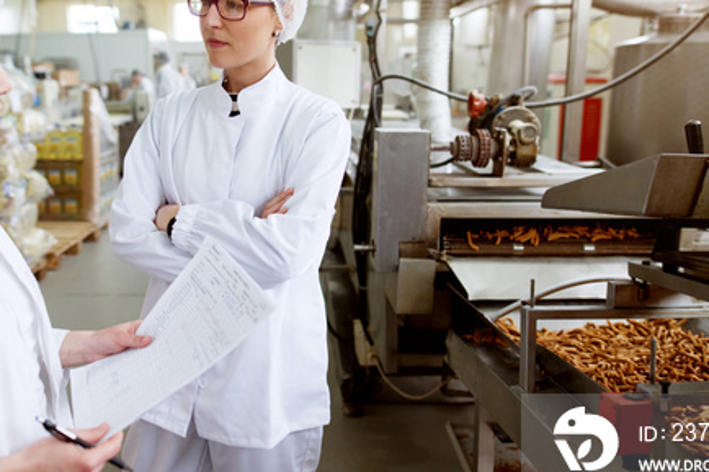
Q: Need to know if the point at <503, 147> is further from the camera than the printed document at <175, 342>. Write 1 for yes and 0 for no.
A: 1
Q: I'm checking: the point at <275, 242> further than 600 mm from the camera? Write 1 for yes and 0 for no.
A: 1
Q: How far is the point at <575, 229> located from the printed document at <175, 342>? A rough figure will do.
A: 104 cm
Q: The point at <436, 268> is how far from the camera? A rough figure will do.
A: 164 cm
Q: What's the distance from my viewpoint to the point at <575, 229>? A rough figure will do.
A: 167 cm
